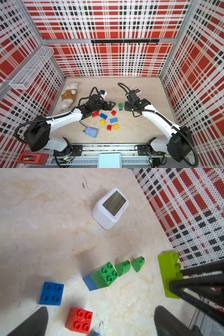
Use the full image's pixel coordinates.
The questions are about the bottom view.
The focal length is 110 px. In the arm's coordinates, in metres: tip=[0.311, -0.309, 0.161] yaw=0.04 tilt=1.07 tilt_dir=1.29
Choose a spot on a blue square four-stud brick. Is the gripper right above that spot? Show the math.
Blue square four-stud brick: at (52, 293)
Spot straight below the gripper: (61, 315)
Offset right in the picture: about -0.029 m
Offset up in the picture: about 0.028 m
Picture right, in the arm's axes = (cos(yaw), sin(yaw)) = (cos(0.04), sin(0.04)) = (0.999, 0.040)
Picture up, in the arm's axes = (-sin(yaw), cos(yaw)) = (-0.040, 0.999)
Move = offset right * picture right + offset up * picture up = -0.029 * (0.999, 0.040) + 0.028 * (-0.040, 0.999) = (-0.030, 0.027) m
Target = tip + move = (0.311, -0.309) + (-0.030, 0.027) = (0.281, -0.282) m
Length of the move = sqrt((-0.030)^2 + 0.027^2) = 0.040 m
Lined up (within 0.02 m)? 0.040 >= 0.02, so no
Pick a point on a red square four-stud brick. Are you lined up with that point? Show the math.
Red square four-stud brick: at (79, 320)
Spot straight below the gripper: (61, 315)
Offset right in the picture: about 0.022 m
Offset up in the picture: about -0.007 m
Picture right, in the arm's axes = (cos(yaw), sin(yaw)) = (cos(0.04), sin(0.04)) = (0.999, 0.040)
Picture up, in the arm's axes = (-sin(yaw), cos(yaw)) = (-0.040, 0.999)
Move = offset right * picture right + offset up * picture up = 0.022 * (0.999, 0.040) + (-0.007) * (-0.040, 0.999) = (0.022, -0.006) m
Target = tip + move = (0.311, -0.309) + (0.022, -0.006) = (0.333, -0.315) m
Length of the move = sqrt(0.022^2 + (-0.006)^2) = 0.023 m
Lined up (within 0.02 m)? 0.023 >= 0.02, so no
